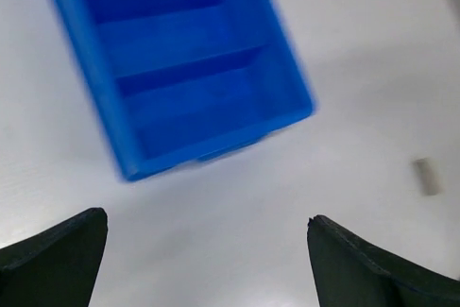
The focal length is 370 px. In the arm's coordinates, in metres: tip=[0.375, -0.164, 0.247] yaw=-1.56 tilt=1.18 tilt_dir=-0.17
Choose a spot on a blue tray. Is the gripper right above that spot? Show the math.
Blue tray: pixel (192, 71)
Spot straight below the gripper: (119, 250)
Gap right in the picture ~ 0.053 m
Gap up in the picture ~ 0.179 m
Picture right, in the arm's axes = (cos(yaw), sin(yaw)) = (cos(-1.56), sin(-1.56)) = (0.011, -1.000)
Picture up, in the arm's axes = (-sin(yaw), cos(yaw)) = (1.000, 0.011)
Move = gap right * picture right + gap up * picture up = 0.053 * (0.011, -1.000) + 0.179 * (1.000, 0.011) = (0.180, -0.051) m
Goal = tip + move = (0.375, -0.164) + (0.180, -0.051) = (0.555, -0.215) m
Length of the move = sqrt(0.180**2 + (-0.051)**2) = 0.187 m
Lined up (within 0.02 m)? 0.187 >= 0.02, so no
